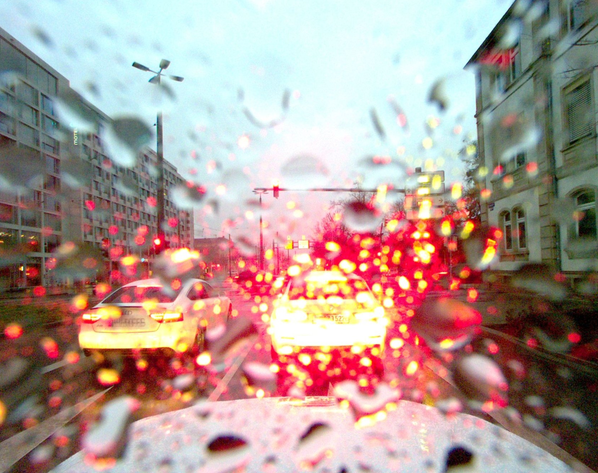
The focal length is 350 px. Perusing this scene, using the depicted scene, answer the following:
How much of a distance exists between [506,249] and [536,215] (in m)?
2.82

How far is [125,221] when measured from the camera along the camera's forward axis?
74.6 metres

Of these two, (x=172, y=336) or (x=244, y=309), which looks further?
(x=172, y=336)

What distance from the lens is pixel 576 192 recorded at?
12.5m

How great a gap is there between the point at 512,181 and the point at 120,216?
7288cm

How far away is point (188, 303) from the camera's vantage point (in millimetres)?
5765

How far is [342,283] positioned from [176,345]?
2.71 metres

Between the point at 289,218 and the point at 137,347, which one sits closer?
the point at 137,347

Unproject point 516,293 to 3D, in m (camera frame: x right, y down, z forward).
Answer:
(9.52, 2.50, 15.01)

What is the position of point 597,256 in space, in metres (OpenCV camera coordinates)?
(9.93, 0.68, 11.48)

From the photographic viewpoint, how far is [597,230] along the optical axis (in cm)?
1143

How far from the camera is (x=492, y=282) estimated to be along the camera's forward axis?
17579 millimetres

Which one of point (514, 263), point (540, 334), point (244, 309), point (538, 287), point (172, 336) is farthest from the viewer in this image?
point (514, 263)

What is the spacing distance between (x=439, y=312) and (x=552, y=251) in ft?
20.5

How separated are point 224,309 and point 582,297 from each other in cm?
1225

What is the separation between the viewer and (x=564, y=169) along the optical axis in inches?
509

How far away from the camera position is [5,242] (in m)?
21.1

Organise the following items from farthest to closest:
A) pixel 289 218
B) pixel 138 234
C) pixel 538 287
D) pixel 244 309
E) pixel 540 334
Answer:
pixel 138 234 → pixel 289 218 → pixel 538 287 → pixel 540 334 → pixel 244 309

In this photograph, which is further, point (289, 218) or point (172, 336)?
point (289, 218)

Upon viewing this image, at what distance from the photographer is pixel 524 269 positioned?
588 inches

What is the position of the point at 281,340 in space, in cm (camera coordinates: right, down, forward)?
(-26, 148, 486)

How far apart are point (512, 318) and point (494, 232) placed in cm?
1119

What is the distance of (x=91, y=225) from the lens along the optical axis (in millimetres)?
62727
